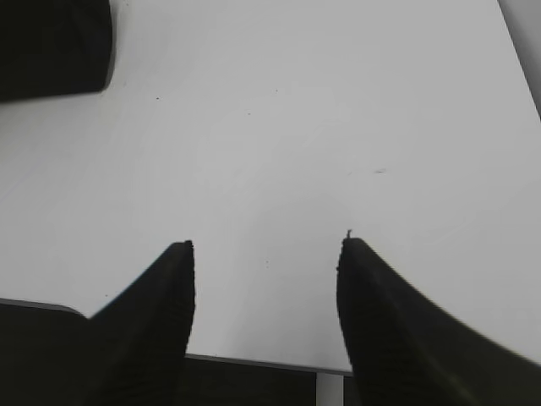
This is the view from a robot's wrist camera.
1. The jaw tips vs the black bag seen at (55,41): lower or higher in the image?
lower
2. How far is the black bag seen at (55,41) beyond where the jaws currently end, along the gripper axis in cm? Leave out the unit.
31.4
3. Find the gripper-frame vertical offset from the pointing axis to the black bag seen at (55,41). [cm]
3.6 up
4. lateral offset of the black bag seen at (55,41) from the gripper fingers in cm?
19.1 to the left
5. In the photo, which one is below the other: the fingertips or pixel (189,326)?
pixel (189,326)
